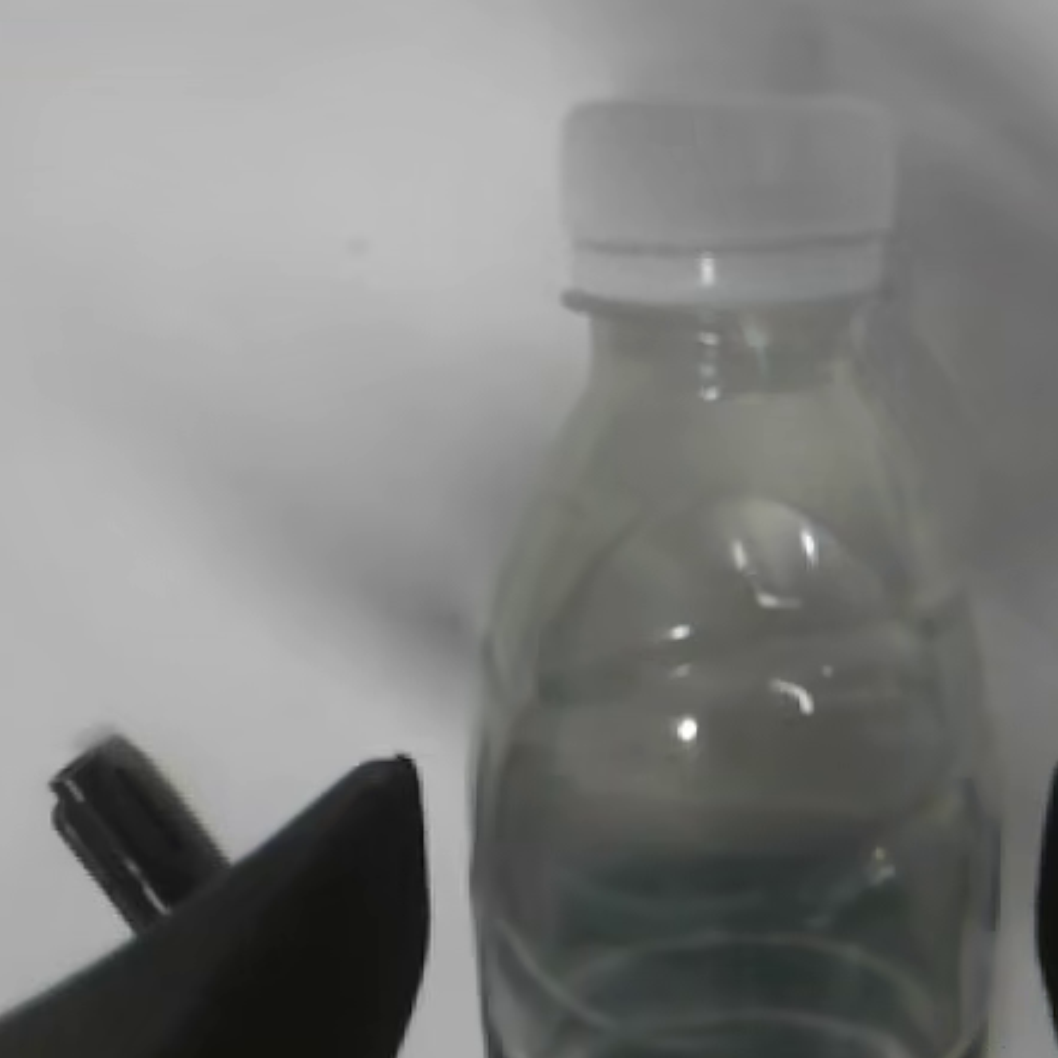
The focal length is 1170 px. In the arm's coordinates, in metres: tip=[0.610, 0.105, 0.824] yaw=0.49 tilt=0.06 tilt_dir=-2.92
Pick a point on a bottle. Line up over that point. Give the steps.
Bottle: pixel (738, 716)
Where the gripper would land: (742, 715)
Offset right in the picture ≈ 0.000 m
Offset up in the picture ≈ -0.001 m
Picture right, in the arm's axes = (cos(yaw), sin(yaw)) = (cos(0.49), sin(0.49)) = (0.882, 0.471)
Picture up, in the arm's axes = (-sin(yaw), cos(yaw)) = (-0.471, 0.882)
Move = offset right × picture right + offset up × picture up = 0.000 × (0.882, 0.471) + (-0.001) × (-0.471, 0.882) = (0.000, -0.001) m
Target = tip + move = (0.610, 0.105) + (0.000, -0.001) = (0.610, 0.104) m
Length of the move = √(0.000² + (-0.001)²) = 0.001 m
Lined up before moving (within 0.02 m)? 0.001 < 0.02, so yes
